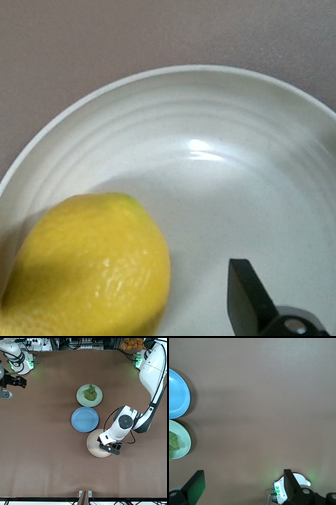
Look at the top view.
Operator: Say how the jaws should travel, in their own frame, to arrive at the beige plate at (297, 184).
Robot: right: 88 mm; up: 32 mm; forward: 30 mm
